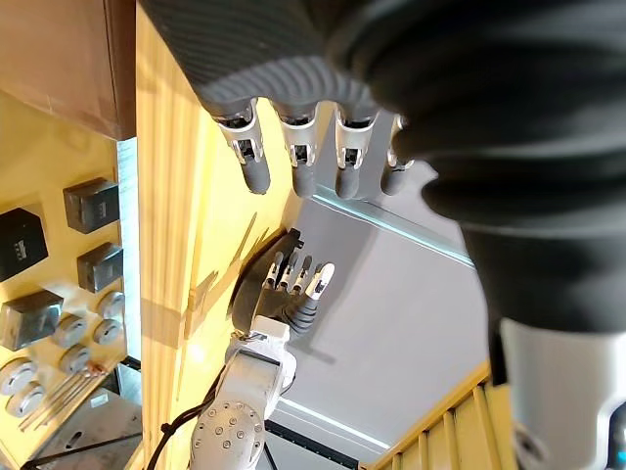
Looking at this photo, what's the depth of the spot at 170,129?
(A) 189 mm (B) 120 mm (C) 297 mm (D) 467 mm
A
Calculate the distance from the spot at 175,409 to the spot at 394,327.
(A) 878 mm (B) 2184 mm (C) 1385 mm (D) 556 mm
A
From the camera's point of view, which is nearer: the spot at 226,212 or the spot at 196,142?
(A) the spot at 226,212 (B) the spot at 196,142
B
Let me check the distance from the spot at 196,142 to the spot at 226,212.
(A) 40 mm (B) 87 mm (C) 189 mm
B
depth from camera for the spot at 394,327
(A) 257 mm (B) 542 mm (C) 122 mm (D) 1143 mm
D
